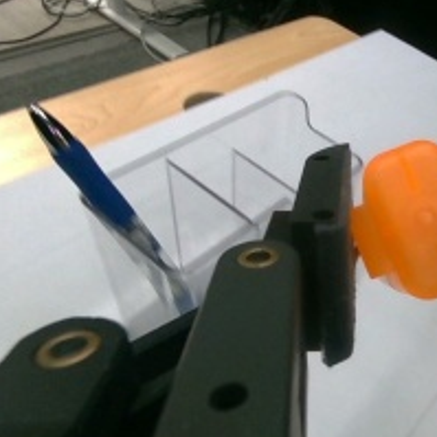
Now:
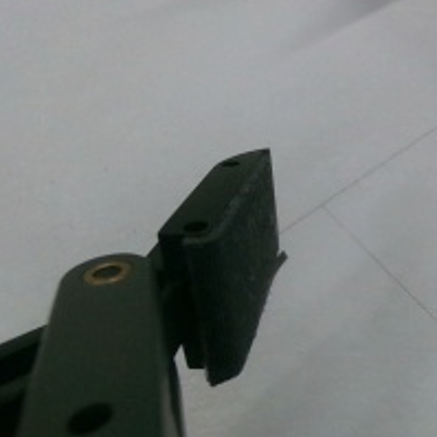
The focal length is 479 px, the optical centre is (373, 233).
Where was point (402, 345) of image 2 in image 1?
out of view
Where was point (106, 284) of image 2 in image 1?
on the gripper
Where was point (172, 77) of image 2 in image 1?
out of view
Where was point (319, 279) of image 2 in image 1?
out of view
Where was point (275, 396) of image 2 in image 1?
out of view
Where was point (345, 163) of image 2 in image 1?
out of view
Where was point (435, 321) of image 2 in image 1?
out of view
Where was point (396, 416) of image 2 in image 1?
out of view
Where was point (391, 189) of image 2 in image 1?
out of view
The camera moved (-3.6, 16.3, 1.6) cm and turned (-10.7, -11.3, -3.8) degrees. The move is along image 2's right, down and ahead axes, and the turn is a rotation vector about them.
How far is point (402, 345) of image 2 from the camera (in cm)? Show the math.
Same point in image 1: out of view, so can't triangulate
Depth by eye ≈ 15.4 cm
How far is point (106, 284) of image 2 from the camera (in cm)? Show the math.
Same point in image 1: it moves with the camera, so can't triangulate
Depth by eye ≈ 7.4 cm
